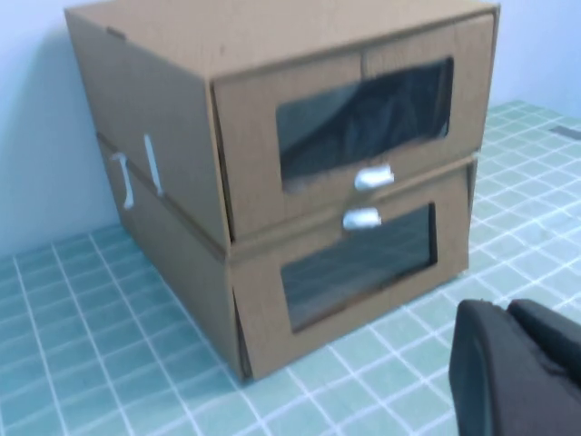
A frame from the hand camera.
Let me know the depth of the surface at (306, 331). Approx. 0.481 metres.
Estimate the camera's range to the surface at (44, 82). Approx. 0.582 metres.
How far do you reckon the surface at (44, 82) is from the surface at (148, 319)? Approx. 0.272 metres.
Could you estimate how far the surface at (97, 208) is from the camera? Approx. 0.679 metres.
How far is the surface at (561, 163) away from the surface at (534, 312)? Approx. 0.749 metres.
